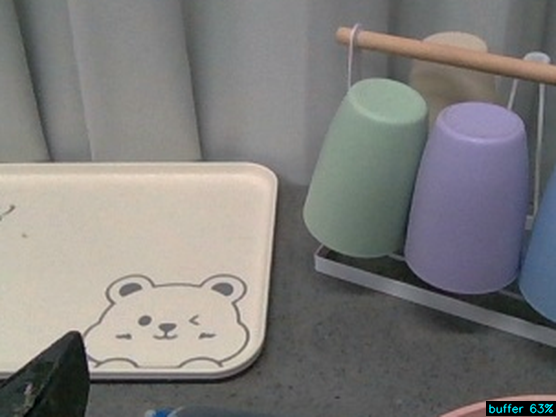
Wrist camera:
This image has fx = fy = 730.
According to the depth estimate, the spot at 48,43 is 65.1 cm from the camera.
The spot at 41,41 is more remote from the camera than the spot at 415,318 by 12.4 cm.
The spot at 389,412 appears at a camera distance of 45.5 cm.
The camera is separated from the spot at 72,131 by 69.8 cm.
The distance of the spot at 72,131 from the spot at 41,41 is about 9.0 cm.
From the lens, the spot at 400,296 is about 54.6 cm away.
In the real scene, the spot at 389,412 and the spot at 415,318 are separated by 9.2 cm, point to point.
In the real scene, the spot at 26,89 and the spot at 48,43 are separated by 4.9 cm, point to point.
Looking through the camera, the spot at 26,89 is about 67.0 cm away.
